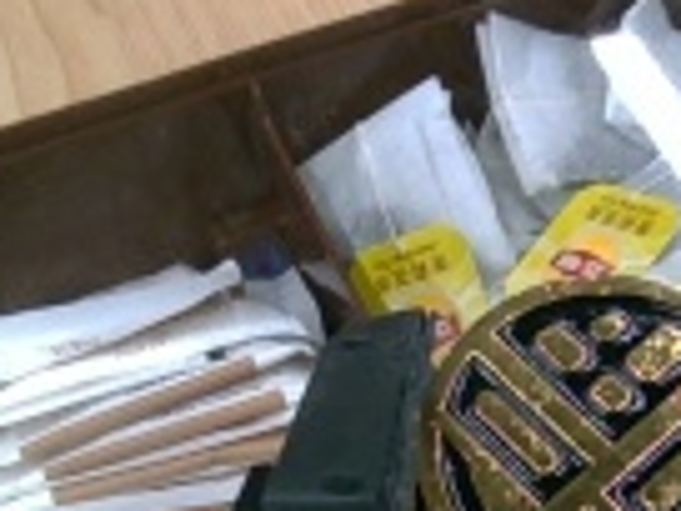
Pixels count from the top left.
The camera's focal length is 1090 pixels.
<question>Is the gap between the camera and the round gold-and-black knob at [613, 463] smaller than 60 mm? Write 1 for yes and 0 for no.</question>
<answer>0</answer>
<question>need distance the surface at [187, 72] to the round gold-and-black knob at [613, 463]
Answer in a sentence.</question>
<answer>It comes to 158 mm.</answer>
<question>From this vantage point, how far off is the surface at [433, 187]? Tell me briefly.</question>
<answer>Maybe 220 mm.</answer>
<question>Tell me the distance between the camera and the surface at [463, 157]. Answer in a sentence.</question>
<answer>It's about 221 mm away.</answer>
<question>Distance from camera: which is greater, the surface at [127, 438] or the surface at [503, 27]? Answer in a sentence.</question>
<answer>I think the surface at [503, 27].</answer>
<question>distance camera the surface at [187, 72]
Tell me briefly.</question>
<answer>Close to 224 mm.</answer>
